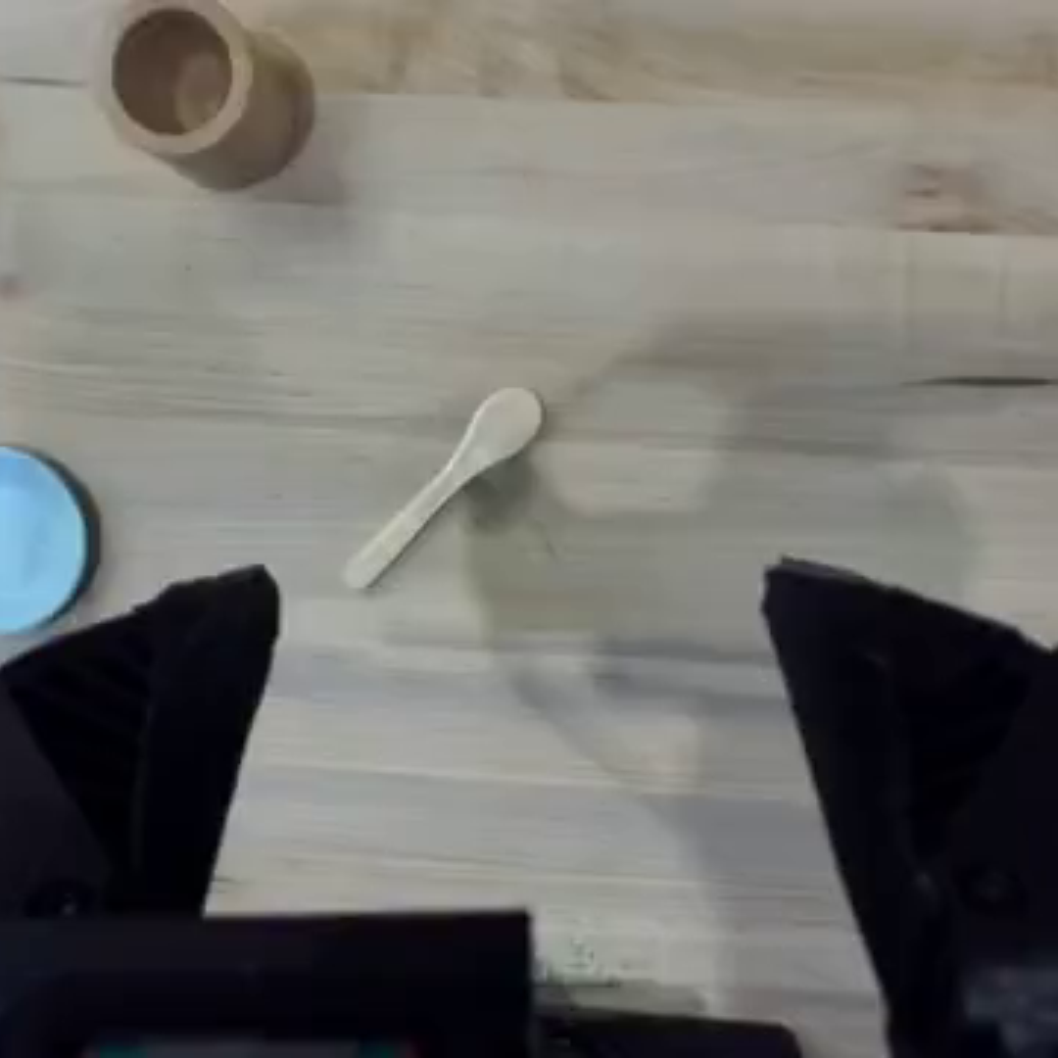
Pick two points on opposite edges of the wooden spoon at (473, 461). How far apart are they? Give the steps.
Real span ~ 10.7 cm
Edges: (367, 590), (532, 391)
Span in pixels = sqrt((532 - 367)**2 + (590 - 391)**2) = 259 px
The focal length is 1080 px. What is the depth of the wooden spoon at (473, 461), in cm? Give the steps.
Distance = focal length * real span / span in pixels = 1080 * 10.7 / 259 = 44.6 cm
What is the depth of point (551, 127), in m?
0.431
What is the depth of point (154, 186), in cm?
44.2
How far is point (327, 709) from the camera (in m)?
0.457
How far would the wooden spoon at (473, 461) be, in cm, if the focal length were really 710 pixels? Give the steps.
Distance = focal length * real span / span in pixels = 710 * 10.7 / 259 = 29.3 cm
